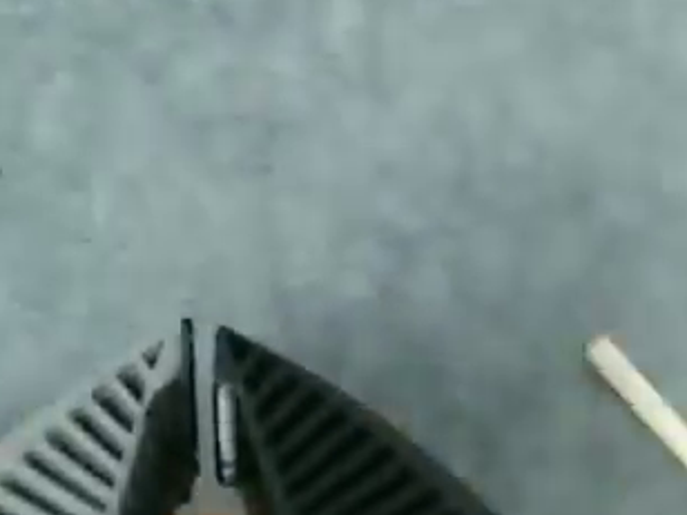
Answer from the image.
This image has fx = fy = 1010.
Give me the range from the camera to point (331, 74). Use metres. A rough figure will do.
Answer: 0.26
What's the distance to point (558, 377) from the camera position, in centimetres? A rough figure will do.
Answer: 27
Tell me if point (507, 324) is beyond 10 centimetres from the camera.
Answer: Yep.
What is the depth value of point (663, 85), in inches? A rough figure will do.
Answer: 11
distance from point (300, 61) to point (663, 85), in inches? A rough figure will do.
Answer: 4
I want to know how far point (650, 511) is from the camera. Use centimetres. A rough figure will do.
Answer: 27
